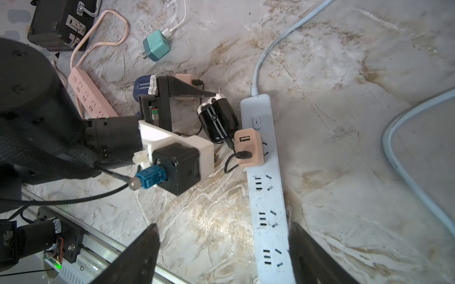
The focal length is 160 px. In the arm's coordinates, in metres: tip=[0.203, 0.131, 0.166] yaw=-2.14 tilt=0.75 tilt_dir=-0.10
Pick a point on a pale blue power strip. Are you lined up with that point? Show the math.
Pale blue power strip: pixel (267, 201)
Where the gripper would land if lowered vertically: (261, 200)
Gap right in the image ≈ 0.006 m
Gap up in the image ≈ -0.001 m
Image right, in the arm's axes = (cos(yaw), sin(yaw)) = (cos(-2.14), sin(-2.14)) = (-0.539, -0.842)
Image up, in the arm's axes = (-sin(yaw), cos(yaw)) = (0.842, -0.539)
Move = gap right × image right + gap up × image up = 0.006 × (-0.539, -0.842) + (-0.001) × (0.842, -0.539) = (-0.004, -0.005) m
Target = tip + move = (0.203, 0.131) + (-0.004, -0.005) = (0.199, 0.126) m
Length of the move = √((-0.004)² + (-0.005)²) = 0.006 m
Lined up (within 0.02 m)? 0.006 < 0.02, so yes
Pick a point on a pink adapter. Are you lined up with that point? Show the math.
Pink adapter: pixel (248, 147)
Where the gripper would land if lowered vertically: (261, 200)
Gap right in the image ≈ -0.004 m
Gap up in the image ≈ 0.059 m
Image right, in the arm's axes = (cos(yaw), sin(yaw)) = (cos(-2.14), sin(-2.14)) = (-0.539, -0.842)
Image up, in the arm's axes = (-sin(yaw), cos(yaw)) = (0.842, -0.539)
Move = gap right × image right + gap up × image up = -0.004 × (-0.539, -0.842) + 0.059 × (0.842, -0.539) = (0.052, -0.028) m
Target = tip + move = (0.203, 0.131) + (0.052, -0.028) = (0.255, 0.103) m
Length of the move = √(0.052² + (-0.028)²) = 0.059 m
Lined up (within 0.02 m)? 0.059 ≥ 0.02, so no
